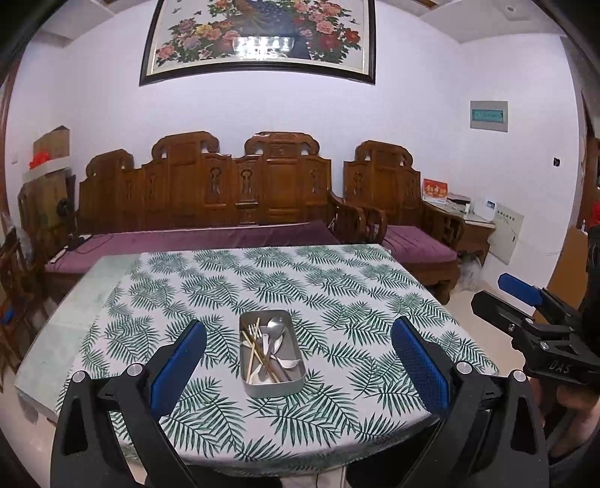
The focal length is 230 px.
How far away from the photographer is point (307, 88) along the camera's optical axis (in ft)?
4.423

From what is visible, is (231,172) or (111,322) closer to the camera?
(111,322)

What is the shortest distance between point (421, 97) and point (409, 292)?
1.790m

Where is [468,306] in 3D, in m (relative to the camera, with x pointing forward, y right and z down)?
(1.403, 1.301, 0.394)

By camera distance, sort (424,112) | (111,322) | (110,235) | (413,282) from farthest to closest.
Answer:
(424,112) > (110,235) > (413,282) > (111,322)

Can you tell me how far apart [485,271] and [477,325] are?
2.121ft

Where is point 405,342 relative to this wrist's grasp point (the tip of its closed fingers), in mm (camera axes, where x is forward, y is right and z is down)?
(-32, 52, 7)

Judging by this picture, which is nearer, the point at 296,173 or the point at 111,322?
the point at 111,322

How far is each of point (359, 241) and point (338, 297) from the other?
1.744 feet

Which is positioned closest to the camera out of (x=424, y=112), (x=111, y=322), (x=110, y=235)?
(x=111, y=322)

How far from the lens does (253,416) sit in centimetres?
34.2

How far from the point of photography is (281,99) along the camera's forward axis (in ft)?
4.459

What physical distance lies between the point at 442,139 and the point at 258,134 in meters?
1.619

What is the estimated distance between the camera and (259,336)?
516 millimetres

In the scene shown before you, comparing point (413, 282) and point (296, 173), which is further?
point (296, 173)

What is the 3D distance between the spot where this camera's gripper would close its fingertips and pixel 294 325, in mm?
471

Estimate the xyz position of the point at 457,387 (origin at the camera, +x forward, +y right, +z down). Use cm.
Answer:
(6.1, 5.9, 4.9)

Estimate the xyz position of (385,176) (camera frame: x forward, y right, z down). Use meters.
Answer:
(1.652, 0.673, -0.622)

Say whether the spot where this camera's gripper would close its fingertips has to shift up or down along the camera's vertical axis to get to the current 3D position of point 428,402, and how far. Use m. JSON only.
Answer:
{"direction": "down", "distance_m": 0.026}

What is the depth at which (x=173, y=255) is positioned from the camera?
882 millimetres

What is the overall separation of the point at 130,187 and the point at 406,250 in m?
1.948

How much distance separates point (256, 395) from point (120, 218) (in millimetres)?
1724

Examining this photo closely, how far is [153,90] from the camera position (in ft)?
3.686

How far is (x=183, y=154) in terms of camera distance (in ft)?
4.491

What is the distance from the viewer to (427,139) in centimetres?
161.2

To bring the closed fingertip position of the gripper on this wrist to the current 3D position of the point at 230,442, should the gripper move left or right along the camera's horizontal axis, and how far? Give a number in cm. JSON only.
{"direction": "left", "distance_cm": 11.9}

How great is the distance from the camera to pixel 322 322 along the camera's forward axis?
593 millimetres
